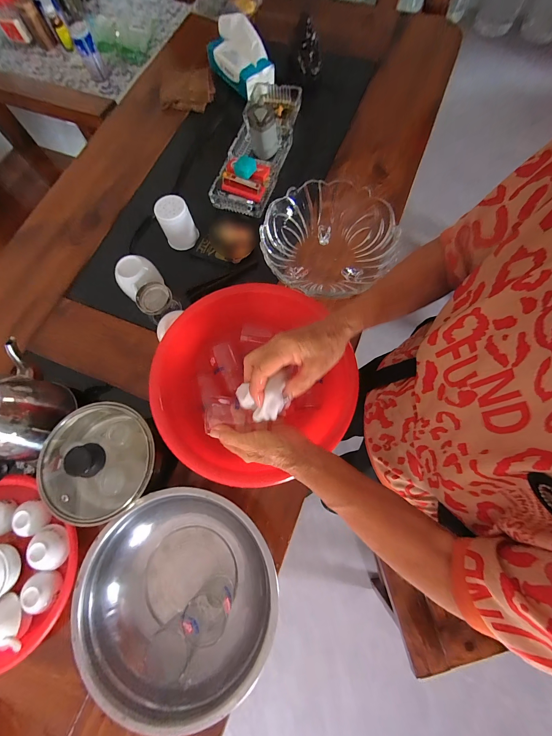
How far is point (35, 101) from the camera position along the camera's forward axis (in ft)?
2.853

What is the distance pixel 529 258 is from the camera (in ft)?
0.755

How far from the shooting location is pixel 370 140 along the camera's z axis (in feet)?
2.326

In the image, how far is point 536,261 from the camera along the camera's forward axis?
225 millimetres

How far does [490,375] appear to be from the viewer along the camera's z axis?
243 mm

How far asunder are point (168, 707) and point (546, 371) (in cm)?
54.0

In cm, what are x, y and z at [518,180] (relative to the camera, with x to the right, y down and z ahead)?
(21.5, -16.7, 25.5)

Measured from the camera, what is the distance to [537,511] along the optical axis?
217 mm

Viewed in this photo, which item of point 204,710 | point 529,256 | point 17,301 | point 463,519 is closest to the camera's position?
point 529,256

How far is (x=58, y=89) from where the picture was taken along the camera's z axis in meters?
0.875

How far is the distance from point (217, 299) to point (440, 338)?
1.061ft

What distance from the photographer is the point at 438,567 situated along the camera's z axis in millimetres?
260

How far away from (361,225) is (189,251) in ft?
1.163

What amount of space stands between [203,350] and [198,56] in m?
0.944

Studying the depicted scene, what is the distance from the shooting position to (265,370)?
11.84 inches

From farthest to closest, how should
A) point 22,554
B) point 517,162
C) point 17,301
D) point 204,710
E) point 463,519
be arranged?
point 517,162 → point 17,301 → point 22,554 → point 204,710 → point 463,519

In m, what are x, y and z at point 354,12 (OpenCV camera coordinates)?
(0.231, -1.050, 0.851)

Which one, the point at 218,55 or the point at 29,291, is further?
the point at 218,55

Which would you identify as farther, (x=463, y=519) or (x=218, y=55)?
(x=218, y=55)

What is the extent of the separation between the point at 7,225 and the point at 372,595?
1.941 meters

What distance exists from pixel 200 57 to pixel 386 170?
2.198 feet

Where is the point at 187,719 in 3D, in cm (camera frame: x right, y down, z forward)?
(-10.5, 41.8, 34.0)

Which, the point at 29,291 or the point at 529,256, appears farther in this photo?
the point at 29,291
